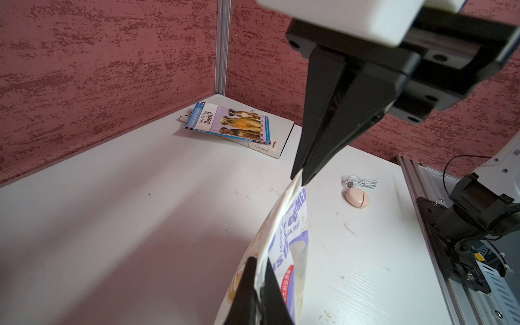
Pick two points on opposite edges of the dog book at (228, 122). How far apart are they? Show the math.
Real size ~ 22.8 cm
Edge pixels: (191, 114), (269, 131)
Apparent size = sqrt((269 - 191)**2 + (131 - 114)**2) = 80 px
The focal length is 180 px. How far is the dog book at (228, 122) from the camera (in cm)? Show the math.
Depth = focal length * real size / apparent size = 180 * 22.8 / 80 = 51.3 cm
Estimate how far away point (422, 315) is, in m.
0.273
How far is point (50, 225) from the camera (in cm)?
26.5
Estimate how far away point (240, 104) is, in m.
0.707
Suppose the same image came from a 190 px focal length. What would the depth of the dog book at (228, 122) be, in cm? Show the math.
Depth = focal length * real size / apparent size = 190 * 22.8 / 80 = 54.1 cm
